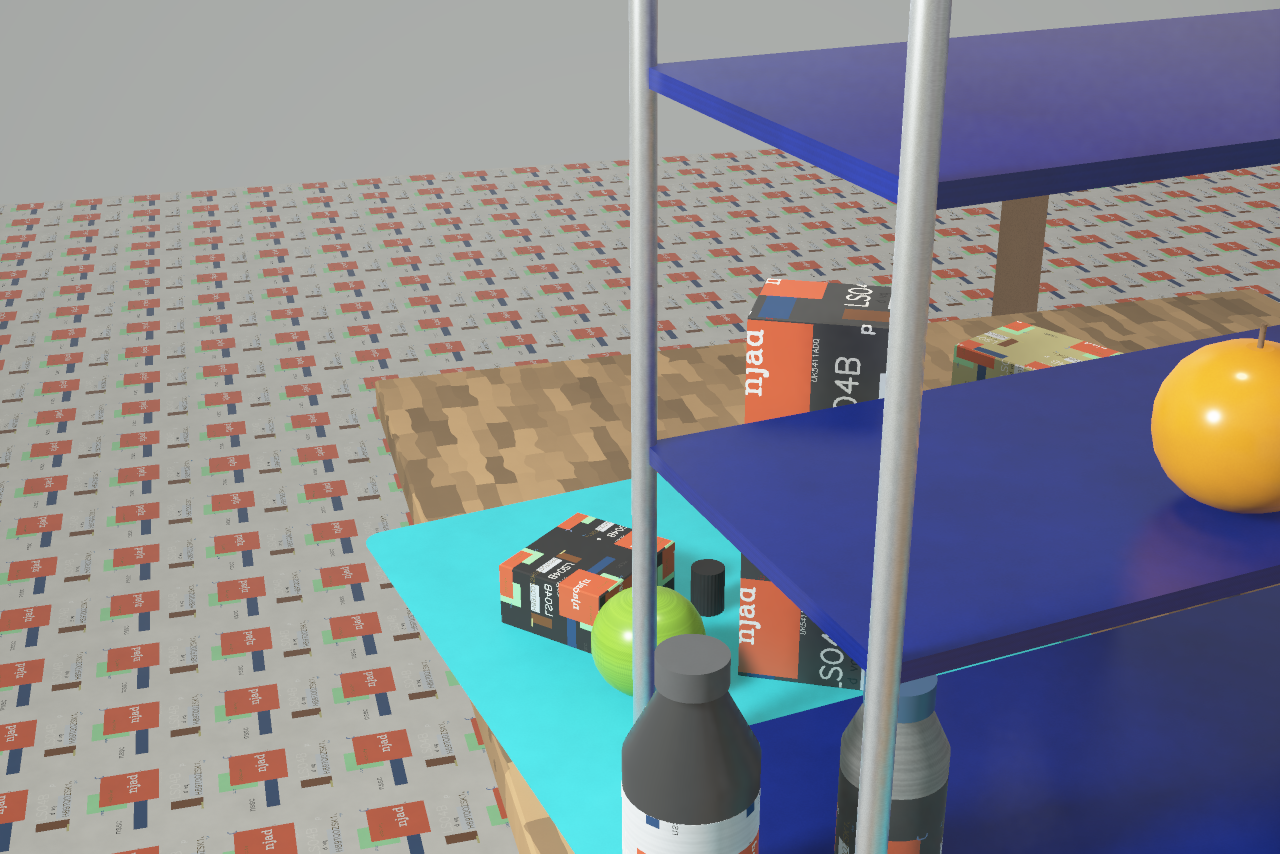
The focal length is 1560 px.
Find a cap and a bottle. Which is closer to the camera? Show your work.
Cap: pixel (708, 587), depth ≈ 91.8 cm
Bottle: pixel (691, 759), depth ≈ 60.4 cm
Depths: 60.4 < 91.8
Closer: bottle
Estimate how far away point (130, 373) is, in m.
3.608
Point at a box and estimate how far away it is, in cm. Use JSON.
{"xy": [573, 578], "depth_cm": 88.8}
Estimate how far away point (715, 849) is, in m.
0.616
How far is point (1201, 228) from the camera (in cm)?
463.4
